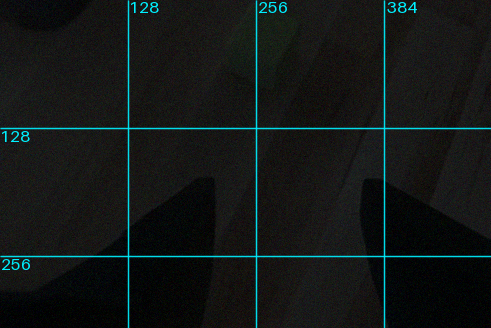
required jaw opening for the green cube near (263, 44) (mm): 30
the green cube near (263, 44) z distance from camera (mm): 237
